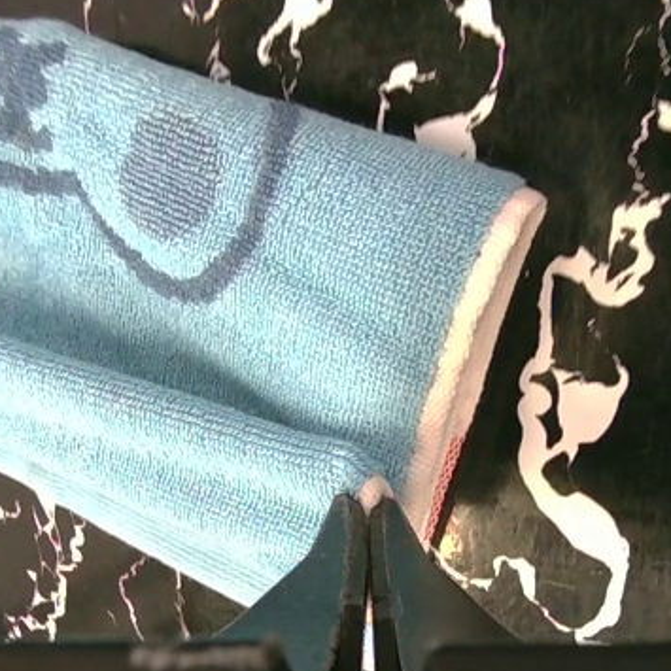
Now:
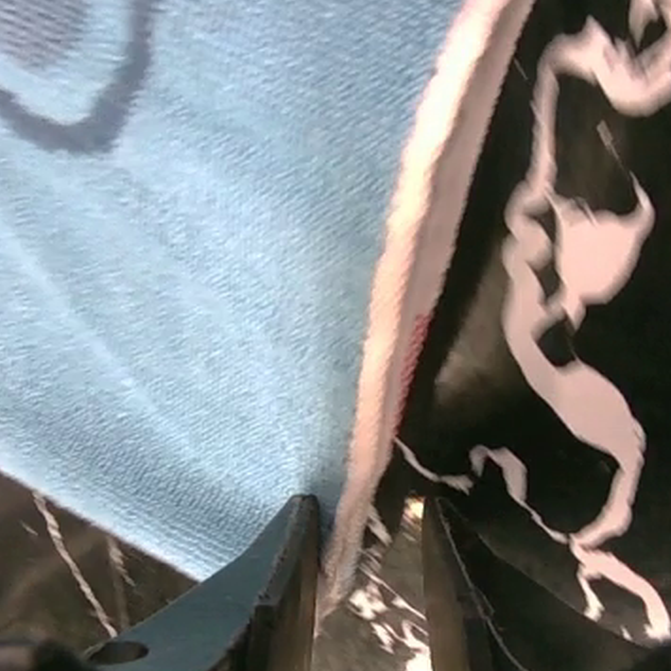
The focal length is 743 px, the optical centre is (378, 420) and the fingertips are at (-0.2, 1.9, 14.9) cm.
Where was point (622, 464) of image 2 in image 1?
[614, 571]
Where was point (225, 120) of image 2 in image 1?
[316, 282]
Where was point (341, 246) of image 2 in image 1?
[399, 379]
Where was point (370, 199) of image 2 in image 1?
[426, 343]
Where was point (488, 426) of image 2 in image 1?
[507, 540]
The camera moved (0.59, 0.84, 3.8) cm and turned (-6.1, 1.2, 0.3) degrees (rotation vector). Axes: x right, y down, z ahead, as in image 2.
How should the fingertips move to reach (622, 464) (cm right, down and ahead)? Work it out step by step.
Match in image 1: (614, 571)
Lens distortion: small
With the camera's turn undone = (614, 571) rotated by (6.1, -1.2, -0.3) degrees = (594, 488)
Shift in x = 594 - 622 = -28 px
Pixels from centre = 594 - 378 = 216 px
Depth = (focal length * move right - pixels from centre * move ahead) / shift = (743 * 0.59 - 216 * 3.8) / (-28) = (438.37 - 820.8) / (-28) = -382.43 / (-28) = 13.7 cm
Right of the camera = (x - centre x) * depth / focal length = (622 - 378) * 13.7 / 743 = 4.5 cm
Down from the camera = (y - centre y) * depth / focal length = (464 - 420) * 13.7 / 743 = 0.8 cm
From the fingertips = (right, down, depth) - fingertips = (4.5, 0.8, 13.7) - (-0.2, 1.9, 14.9) = (4.7, -1.1, -1.2) cm
Between the fingers? maybe
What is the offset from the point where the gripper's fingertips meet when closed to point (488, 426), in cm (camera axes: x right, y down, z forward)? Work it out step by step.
Match in image 1: (507, 540)
Lens distortion: small
With the camera's turn undone = (507, 540) rotated by (6.1, -1.2, -0.3) degrees = (490, 459)
Shift in y = 459 - 426 = 33 px
Pixels from centre = 459 - 420 = 39 px
Depth = (focal length * move down - pixels from centre * move ahead) / shift = (743 * 0.84 - 39 * 3.8) / 33 = (624.12 - 148.2) / 33 = 475.92 / 33 = 14.4 cm
Right of the camera = (x - centre x) * depth / focal length = (488 - 378) * 14.4 / 743 = 2.1 cm
Down from the camera = (y - centre y) * depth / focal length = (426 - 420) * 14.4 / 743 = 0.1 cm
From the fingertips = (right, down, depth) - fingertips = (2.1, 0.1, 14.4) - (-0.2, 1.9, 14.9) = (2.3, -1.8, -0.5) cm
Between the fingers? maybe
